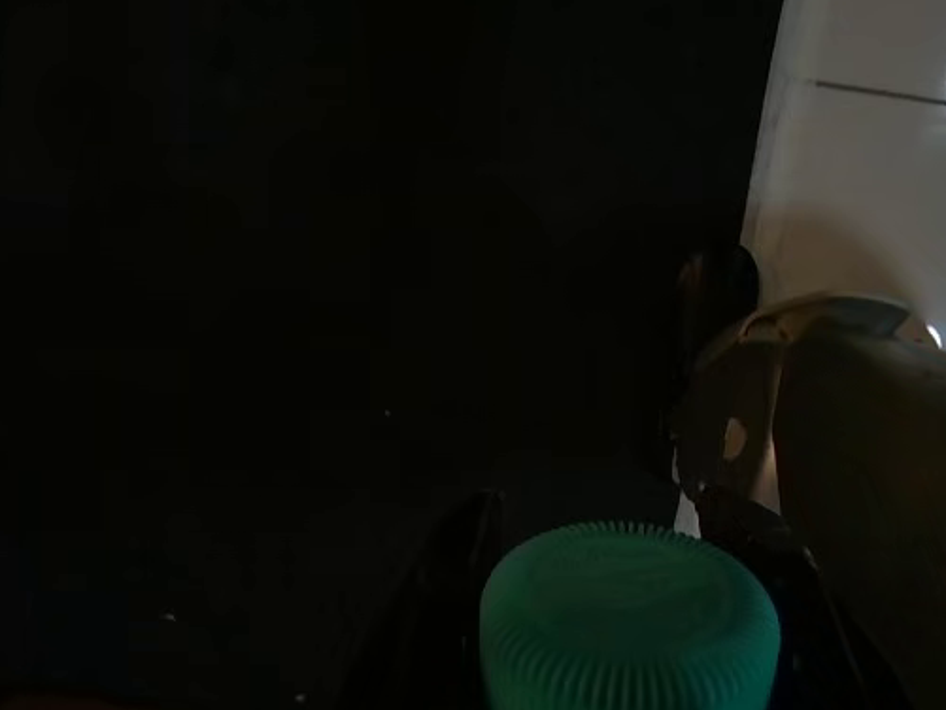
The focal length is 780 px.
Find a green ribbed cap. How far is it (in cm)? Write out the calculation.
Location: (629, 639)
Edges: (484, 676), (773, 676)
Span in the image = 773 - 484 = 289 px
Actual span ≈ 2.6 cm
Depth = focal length · actual span / span in the image = 780 · 2.6 / 289 = 7.0 cm
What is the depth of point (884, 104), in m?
0.598
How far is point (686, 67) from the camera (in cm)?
58.6
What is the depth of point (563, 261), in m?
0.612
